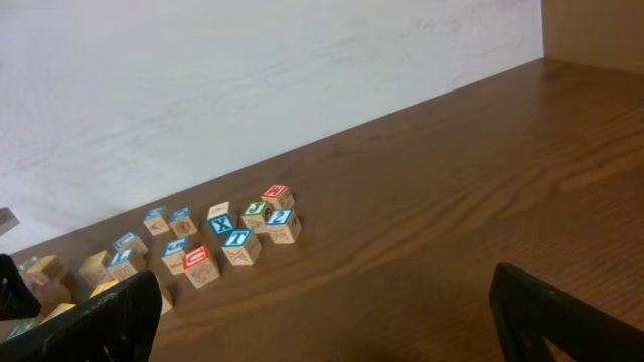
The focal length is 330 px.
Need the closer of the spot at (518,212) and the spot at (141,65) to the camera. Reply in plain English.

The spot at (518,212) sits closer.

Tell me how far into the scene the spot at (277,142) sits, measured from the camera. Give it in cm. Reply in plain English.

It's roughly 61.2 centimeters from the lens.

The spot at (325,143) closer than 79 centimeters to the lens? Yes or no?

Yes.

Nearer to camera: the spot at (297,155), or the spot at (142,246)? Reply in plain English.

The spot at (142,246) is closer to the camera.

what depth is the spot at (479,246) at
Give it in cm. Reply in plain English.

29.8 centimeters.

